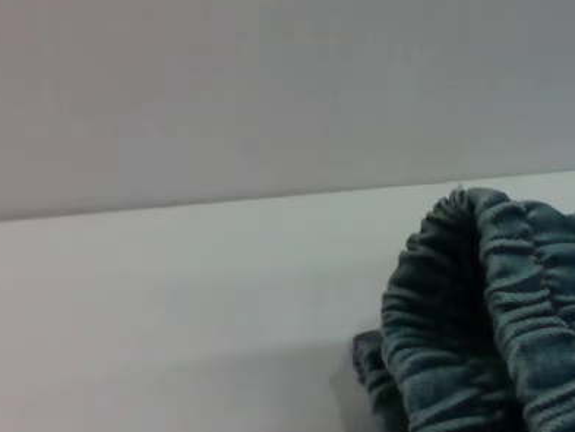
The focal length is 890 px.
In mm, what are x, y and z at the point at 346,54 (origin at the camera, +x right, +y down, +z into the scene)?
(21, -59, 324)

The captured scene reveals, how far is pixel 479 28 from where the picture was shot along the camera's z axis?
334 mm

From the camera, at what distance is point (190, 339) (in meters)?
0.317

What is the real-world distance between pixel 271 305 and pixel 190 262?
35 millimetres

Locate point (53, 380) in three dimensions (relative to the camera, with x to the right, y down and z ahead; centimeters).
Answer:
(-7.5, 5.3, 29.4)

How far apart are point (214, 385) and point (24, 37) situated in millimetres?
128

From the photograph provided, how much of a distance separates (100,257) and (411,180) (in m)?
0.134

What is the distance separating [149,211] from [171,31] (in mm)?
80

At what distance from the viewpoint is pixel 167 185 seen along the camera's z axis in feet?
1.122

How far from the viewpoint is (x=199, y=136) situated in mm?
330

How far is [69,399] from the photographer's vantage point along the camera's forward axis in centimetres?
28.8

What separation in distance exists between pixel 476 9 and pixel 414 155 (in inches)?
2.66

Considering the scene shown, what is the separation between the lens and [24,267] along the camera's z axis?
0.329m

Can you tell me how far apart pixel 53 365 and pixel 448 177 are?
181mm

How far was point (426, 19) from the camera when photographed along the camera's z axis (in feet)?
1.065

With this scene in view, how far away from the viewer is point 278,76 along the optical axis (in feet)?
1.057

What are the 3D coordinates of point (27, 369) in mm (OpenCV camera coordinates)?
(-84, 50, 296)

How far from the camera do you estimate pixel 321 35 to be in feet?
1.037
